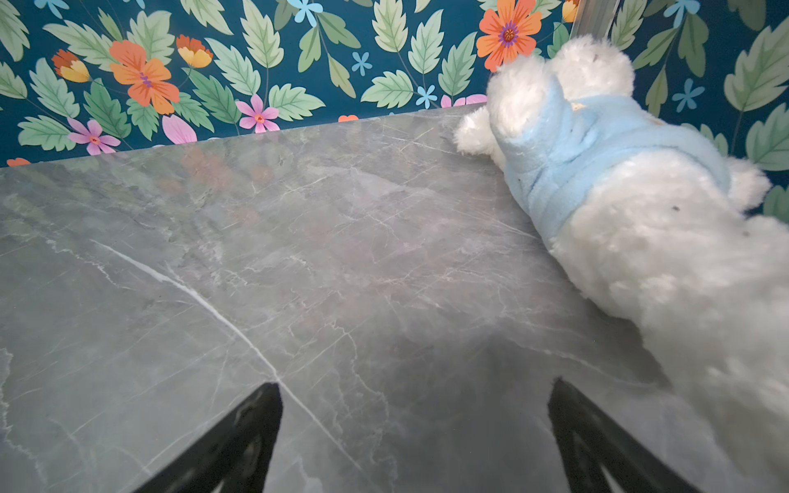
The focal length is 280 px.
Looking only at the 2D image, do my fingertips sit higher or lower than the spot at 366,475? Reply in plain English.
The fingertips are higher in the 2D image.

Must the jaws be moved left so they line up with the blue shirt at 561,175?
no

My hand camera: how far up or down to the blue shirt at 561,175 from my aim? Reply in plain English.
Target offset 0.047 meters up.

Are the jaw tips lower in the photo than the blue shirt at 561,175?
Yes.

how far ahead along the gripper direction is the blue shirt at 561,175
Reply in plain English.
0.102 meters from the fingertips.

